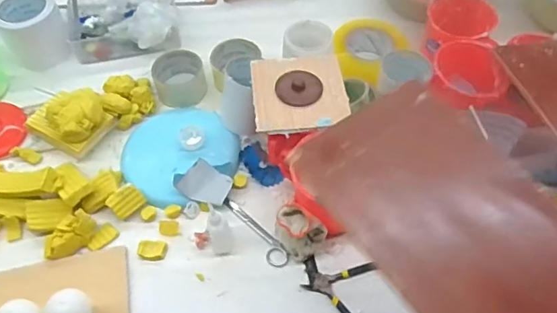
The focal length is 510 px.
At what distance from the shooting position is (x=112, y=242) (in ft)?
2.469

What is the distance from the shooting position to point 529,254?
0.374 metres

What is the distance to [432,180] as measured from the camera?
412 millimetres

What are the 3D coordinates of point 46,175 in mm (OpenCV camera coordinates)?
(-333, 26, 752)

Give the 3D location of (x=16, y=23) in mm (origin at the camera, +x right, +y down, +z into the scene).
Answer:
(-444, -226, 879)

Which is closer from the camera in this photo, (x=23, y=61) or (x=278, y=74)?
(x=278, y=74)

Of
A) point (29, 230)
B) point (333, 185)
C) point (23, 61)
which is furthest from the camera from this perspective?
point (23, 61)

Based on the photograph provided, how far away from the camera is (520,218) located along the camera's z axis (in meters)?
0.391

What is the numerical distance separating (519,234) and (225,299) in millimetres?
429

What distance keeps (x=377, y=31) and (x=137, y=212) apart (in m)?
0.524

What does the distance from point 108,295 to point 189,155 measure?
0.234 meters

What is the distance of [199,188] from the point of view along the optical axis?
0.778 metres

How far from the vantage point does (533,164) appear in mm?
778

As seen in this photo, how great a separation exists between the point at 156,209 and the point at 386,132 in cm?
44.3

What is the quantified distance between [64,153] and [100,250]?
199 millimetres

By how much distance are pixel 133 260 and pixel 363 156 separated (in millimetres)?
435

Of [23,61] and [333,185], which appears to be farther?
[23,61]

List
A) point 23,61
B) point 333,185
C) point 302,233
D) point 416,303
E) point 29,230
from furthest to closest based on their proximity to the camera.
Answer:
1. point 23,61
2. point 29,230
3. point 302,233
4. point 333,185
5. point 416,303

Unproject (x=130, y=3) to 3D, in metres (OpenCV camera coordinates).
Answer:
(-0.280, -0.293, 0.974)

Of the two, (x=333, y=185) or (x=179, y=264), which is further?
(x=179, y=264)

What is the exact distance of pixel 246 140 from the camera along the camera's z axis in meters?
0.840

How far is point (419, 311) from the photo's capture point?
1.191 feet

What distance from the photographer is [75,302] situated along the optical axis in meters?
0.632
